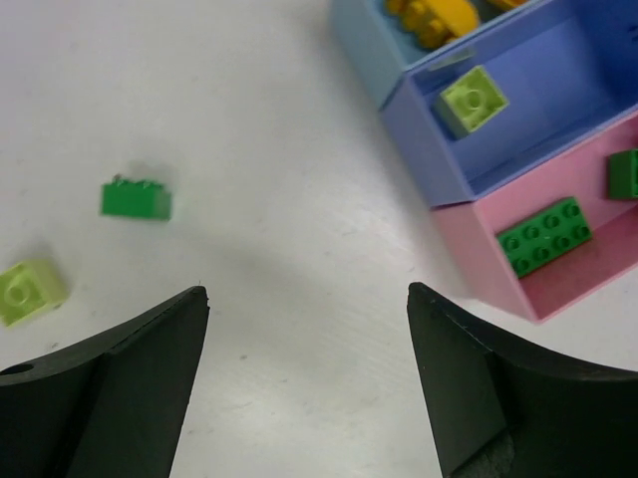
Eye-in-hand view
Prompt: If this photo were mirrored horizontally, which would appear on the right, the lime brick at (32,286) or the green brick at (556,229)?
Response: The lime brick.

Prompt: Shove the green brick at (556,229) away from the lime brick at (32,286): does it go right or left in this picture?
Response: Right.

